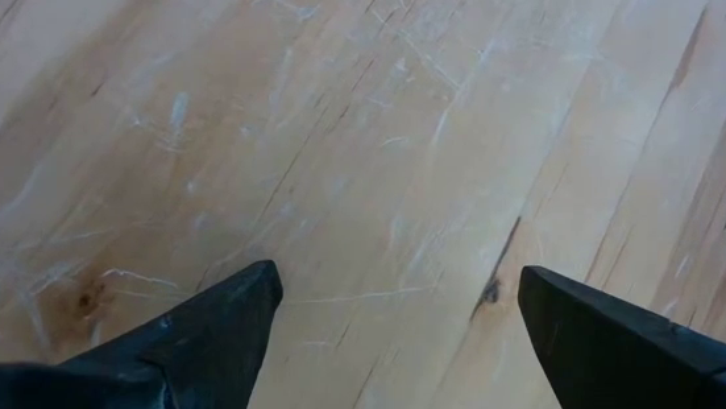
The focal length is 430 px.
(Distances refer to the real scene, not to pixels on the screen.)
Please compute the straight-line distance between the point at <178, 275> and the point at <282, 214>. No need to be exact.

29 millimetres

The point at <488, 261> vs the point at <282, 214>, which is nearer the lens?

the point at <282, 214>

What's the distance from my viewpoint to the point at <1, 119>? No need to be exact.

81 millimetres

What's the distance to the point at <571, 174> from the camera position? No need to be exact.

154 millimetres

The point at <451, 306> or the point at <178, 275>, which one's closer?

the point at <178, 275>

Now find how far the point at <488, 261> is from the point at <1, 119>. No need to be exact.

132 millimetres

How far does the point at <166, 25> lie from the point of view of this shot? No need to be exact.

93 millimetres

